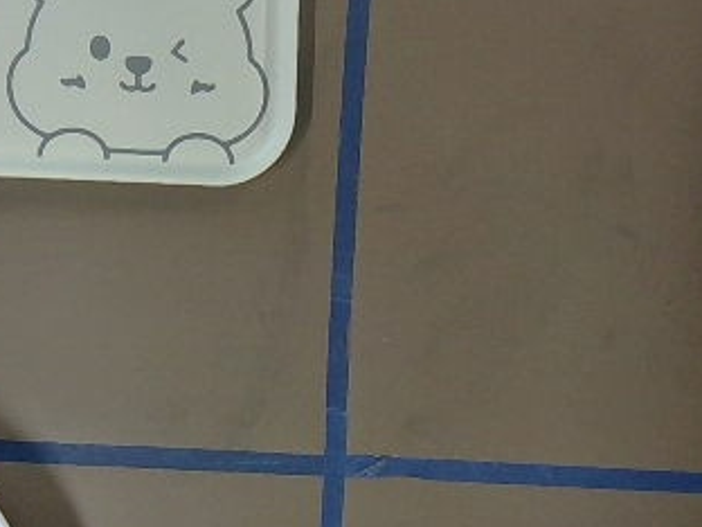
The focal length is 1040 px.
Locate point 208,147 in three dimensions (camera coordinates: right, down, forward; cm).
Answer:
(-6.5, -5.2, 47.4)

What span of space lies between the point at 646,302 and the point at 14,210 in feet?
0.962

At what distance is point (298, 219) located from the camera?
477 millimetres

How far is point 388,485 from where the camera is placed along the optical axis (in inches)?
18.88

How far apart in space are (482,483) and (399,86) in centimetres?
18.7

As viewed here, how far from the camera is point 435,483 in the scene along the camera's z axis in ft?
1.577

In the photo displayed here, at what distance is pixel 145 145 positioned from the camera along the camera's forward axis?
47.3 centimetres

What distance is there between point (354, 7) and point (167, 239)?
0.135 m

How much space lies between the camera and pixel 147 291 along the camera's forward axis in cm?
47.4

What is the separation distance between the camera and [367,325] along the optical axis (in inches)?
18.86

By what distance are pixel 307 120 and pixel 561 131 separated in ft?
0.384

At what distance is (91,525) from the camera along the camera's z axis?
474mm

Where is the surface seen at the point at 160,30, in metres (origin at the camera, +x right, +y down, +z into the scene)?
(-0.086, -0.105, 0.473)

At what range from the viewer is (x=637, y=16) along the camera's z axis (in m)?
0.484

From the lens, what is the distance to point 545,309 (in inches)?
19.01

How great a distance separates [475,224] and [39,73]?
0.209m

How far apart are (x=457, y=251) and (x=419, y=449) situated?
94mm

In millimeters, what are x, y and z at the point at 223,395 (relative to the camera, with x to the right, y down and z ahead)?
(-59, 61, 476)
